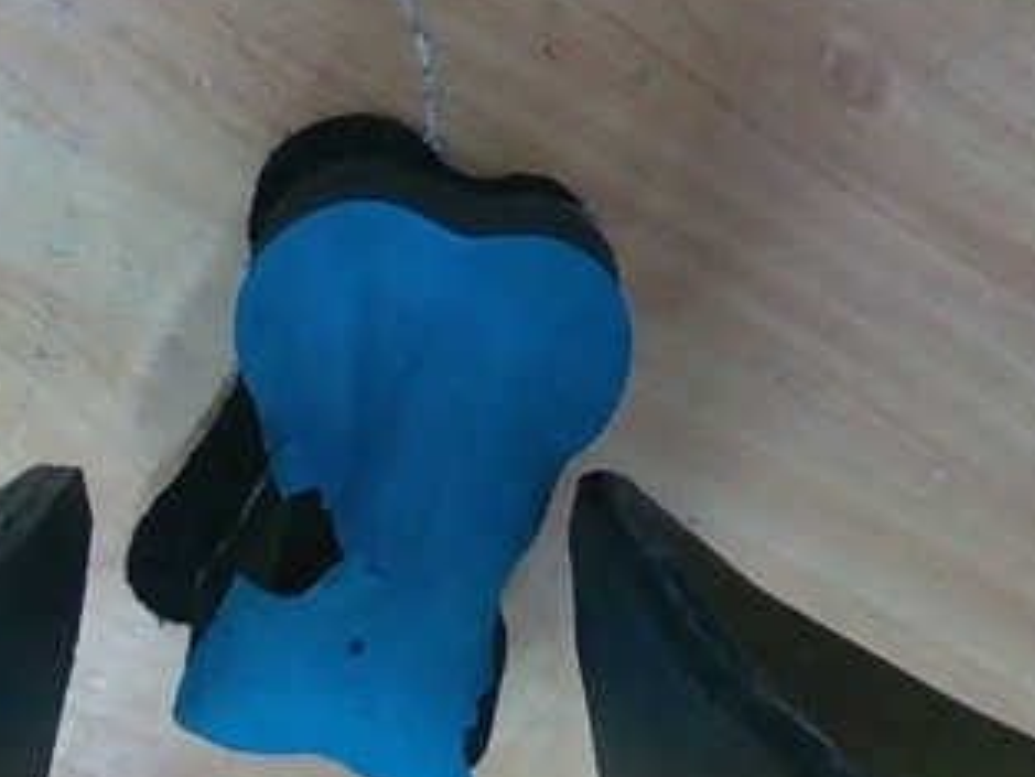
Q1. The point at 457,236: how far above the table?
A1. approximately 0.019 m

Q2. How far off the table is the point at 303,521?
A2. approximately 0.024 m

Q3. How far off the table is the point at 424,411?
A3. approximately 0.022 m

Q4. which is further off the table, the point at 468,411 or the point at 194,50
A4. the point at 468,411

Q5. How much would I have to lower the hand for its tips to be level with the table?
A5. approximately 0.018 m

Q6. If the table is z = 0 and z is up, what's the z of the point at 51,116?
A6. approximately 0.000 m

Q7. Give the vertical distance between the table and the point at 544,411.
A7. approximately 0.022 m

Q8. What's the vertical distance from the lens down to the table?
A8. approximately 0.139 m

